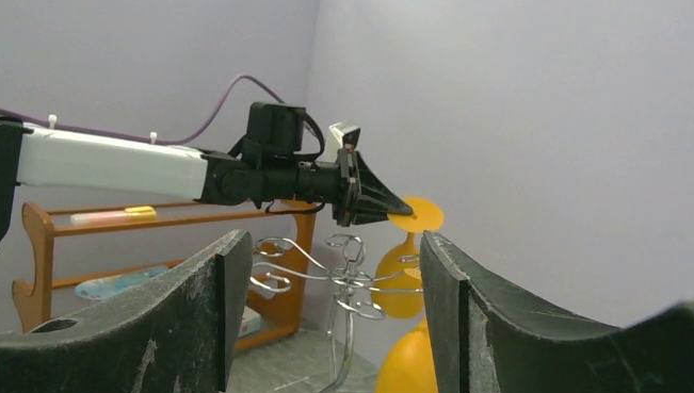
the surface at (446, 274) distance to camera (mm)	106
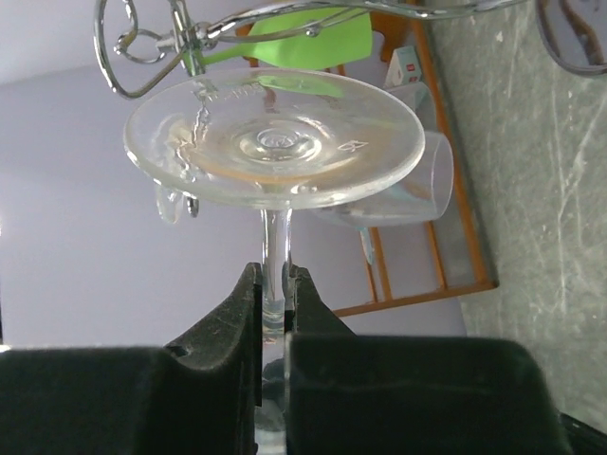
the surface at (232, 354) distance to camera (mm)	68
